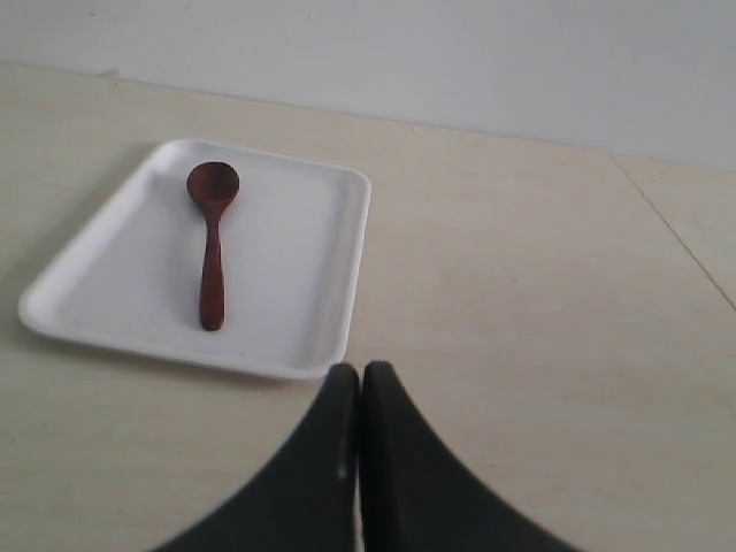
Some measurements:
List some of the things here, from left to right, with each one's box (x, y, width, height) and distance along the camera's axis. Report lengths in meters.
- white tray: [20, 140, 350, 239]; 0.455 m
- dark red wooden spoon: [187, 161, 52, 170]; 0.476 m

